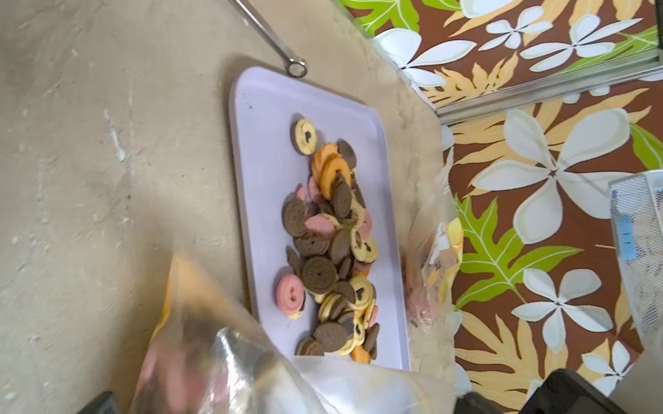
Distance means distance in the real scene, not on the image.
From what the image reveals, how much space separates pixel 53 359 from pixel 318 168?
0.753 ft

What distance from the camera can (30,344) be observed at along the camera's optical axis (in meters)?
0.132

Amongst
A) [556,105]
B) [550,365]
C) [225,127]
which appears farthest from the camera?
[556,105]

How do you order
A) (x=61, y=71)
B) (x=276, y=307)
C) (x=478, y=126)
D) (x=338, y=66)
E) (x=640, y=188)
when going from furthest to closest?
1. (x=478, y=126)
2. (x=640, y=188)
3. (x=338, y=66)
4. (x=276, y=307)
5. (x=61, y=71)

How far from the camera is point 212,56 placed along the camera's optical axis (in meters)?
0.240

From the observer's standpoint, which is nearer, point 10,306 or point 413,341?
point 10,306

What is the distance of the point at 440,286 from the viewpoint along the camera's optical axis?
0.503m

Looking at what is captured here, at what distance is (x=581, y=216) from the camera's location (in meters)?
0.691

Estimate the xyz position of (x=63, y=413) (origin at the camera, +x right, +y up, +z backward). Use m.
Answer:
(-0.124, -0.090, -0.140)

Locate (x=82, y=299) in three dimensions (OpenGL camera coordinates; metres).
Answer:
(-0.122, -0.043, -0.151)

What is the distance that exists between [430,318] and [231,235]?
1.173ft

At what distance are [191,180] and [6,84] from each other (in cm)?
10.0

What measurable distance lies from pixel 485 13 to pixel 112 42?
510mm

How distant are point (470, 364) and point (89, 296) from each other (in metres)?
0.776

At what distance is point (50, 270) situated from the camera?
14.1 cm

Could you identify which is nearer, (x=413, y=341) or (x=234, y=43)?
(x=234, y=43)

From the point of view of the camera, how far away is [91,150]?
16.2 cm

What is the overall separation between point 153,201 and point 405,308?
0.405 metres

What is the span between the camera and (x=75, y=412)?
5.65 inches

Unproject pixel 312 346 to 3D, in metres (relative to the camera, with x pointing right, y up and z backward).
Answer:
(-0.017, -0.112, -0.288)

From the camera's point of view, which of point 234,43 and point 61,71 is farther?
point 234,43

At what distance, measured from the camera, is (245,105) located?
0.851ft

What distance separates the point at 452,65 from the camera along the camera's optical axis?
0.649m
